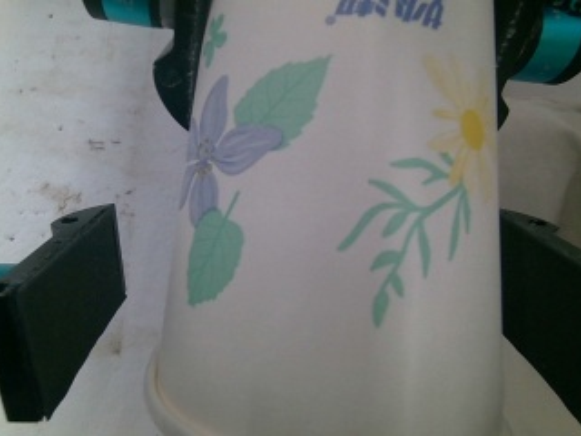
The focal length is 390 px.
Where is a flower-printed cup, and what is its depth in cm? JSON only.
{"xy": [331, 338], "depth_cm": 5.1}
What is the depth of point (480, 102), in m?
0.061
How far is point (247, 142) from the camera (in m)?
0.054
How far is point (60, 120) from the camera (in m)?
0.199
